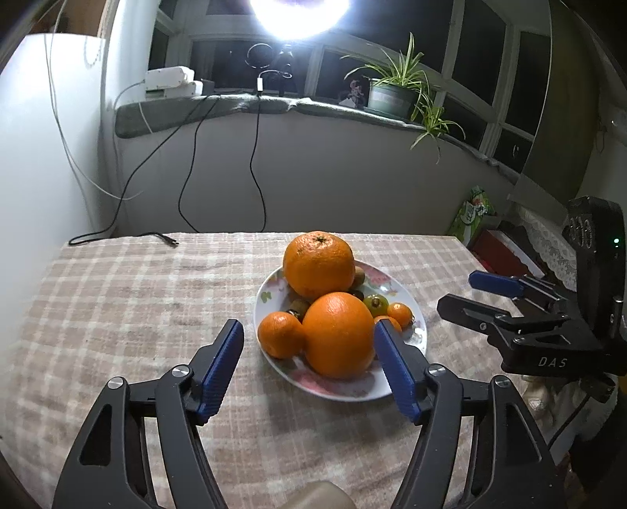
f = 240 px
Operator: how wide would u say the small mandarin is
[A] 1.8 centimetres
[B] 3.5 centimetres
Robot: [B] 3.5 centimetres
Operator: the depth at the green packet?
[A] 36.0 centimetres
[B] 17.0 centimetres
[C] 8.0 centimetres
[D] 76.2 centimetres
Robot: [D] 76.2 centimetres
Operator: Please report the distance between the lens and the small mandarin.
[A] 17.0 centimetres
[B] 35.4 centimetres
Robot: [A] 17.0 centimetres
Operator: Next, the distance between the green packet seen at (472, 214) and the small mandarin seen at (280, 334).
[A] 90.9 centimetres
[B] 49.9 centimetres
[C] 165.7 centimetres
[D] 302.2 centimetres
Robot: [A] 90.9 centimetres
